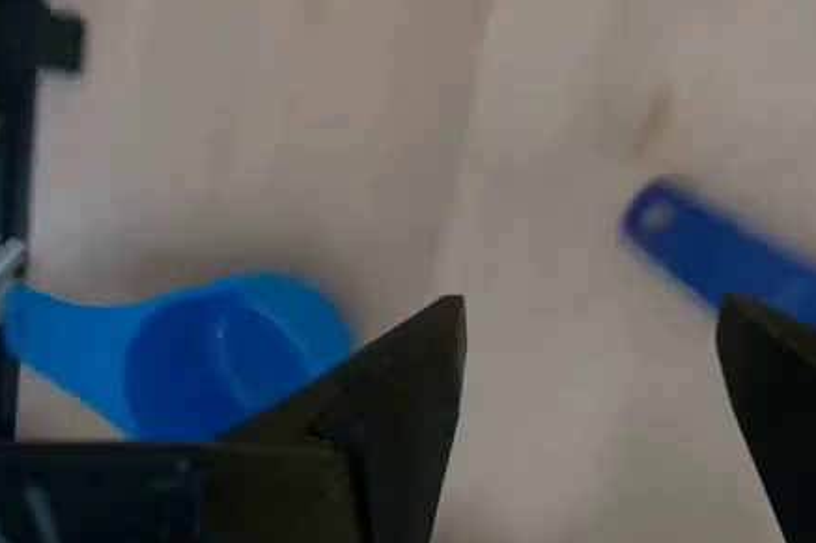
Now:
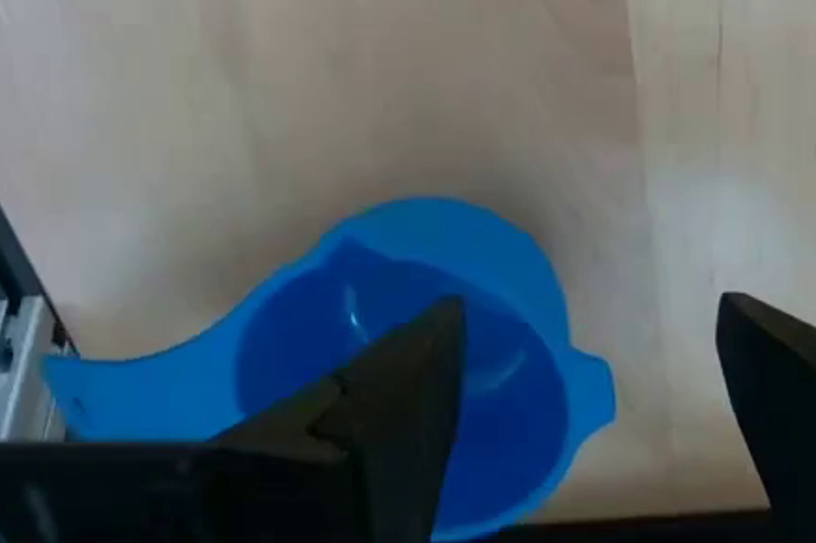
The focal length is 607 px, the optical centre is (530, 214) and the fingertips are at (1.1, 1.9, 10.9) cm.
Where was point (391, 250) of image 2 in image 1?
[259, 301]
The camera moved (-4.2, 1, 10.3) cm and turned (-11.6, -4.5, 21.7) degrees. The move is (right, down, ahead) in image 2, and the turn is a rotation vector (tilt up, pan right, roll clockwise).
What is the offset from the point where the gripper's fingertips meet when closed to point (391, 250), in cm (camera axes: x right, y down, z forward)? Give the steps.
In image 1: (259, 301)
Lens distortion: small
With the camera's turn undone = (259, 301) rotated by (11.6, 4.5, -21.7) degrees = (345, 260)
Shift in x = 345 - 391 = -46 px
Pixels from centre = 345 - 530 = -185 px
Depth = (focal length · move right - pixels from centre · move ahead) / shift = (607 · (-4.2) - (-185) · 10.3) / (-46) = (-2549.4 - (-1905.5)) / (-46) = -643.9 / (-46) = 14.0 cm
Right of the camera = (x - centre x) · depth / focal length = (391 - 530) · 14.0 / 607 = -3.2 cm
Down from the camera = (y - centre y) · depth / focal length = (250 - 214) · 14.0 / 607 = 0.8 cm
Offset = (right, down, depth) - fingertips = (-3.2, 0.8, 14.0) - (1.1, 1.9, 10.9) = (-4.3, -1.1, 3.1) cm
Between the fingers? no
